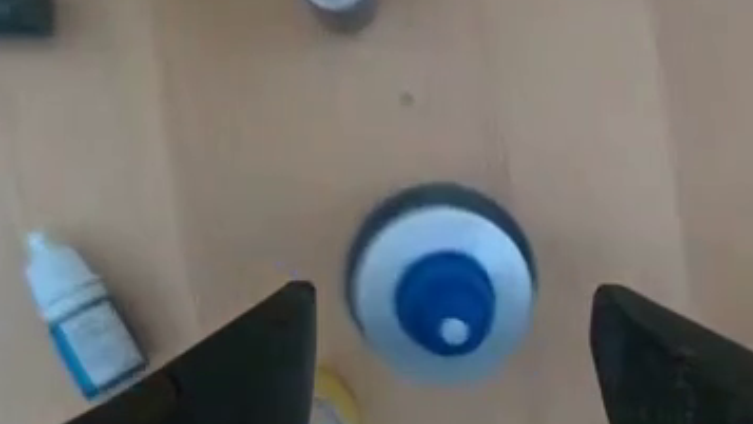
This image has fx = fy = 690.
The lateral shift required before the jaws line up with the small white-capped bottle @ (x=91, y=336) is 9.2 centimeters left.
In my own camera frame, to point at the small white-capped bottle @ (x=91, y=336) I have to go down.
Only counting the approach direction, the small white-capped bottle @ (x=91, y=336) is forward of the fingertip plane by 6.3 centimeters.
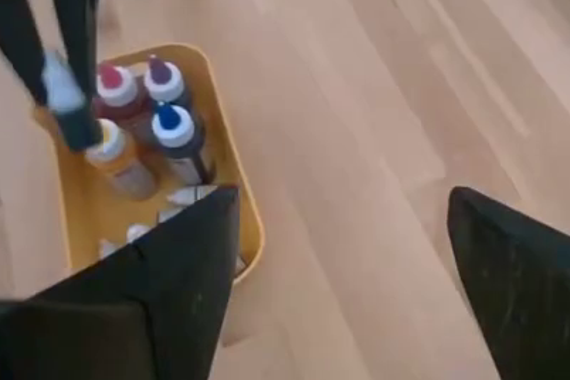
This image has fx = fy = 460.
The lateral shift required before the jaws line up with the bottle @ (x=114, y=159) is 15.1 centimeters left.
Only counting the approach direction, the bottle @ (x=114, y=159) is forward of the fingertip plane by 20.9 centimeters.
